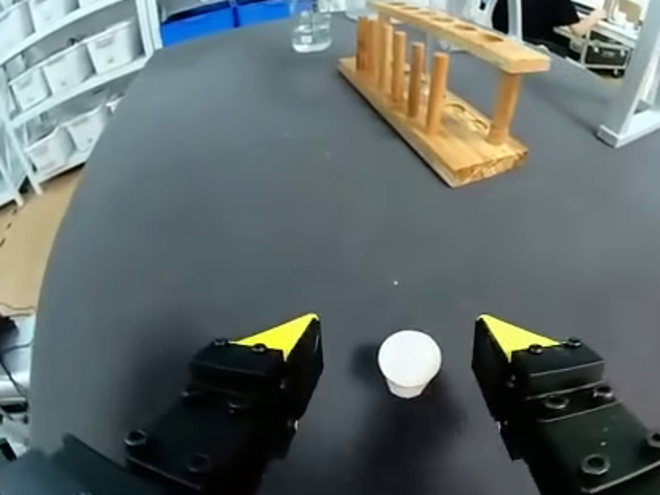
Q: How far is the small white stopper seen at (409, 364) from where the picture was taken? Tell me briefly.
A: From the lens, the small white stopper seen at (409, 364) is about 4.2in away.
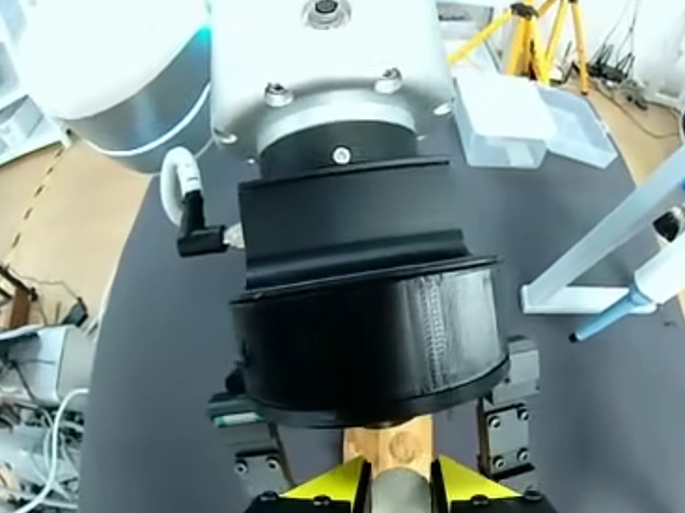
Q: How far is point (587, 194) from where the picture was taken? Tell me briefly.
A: From the lens, point (587, 194) is about 17.1in away.
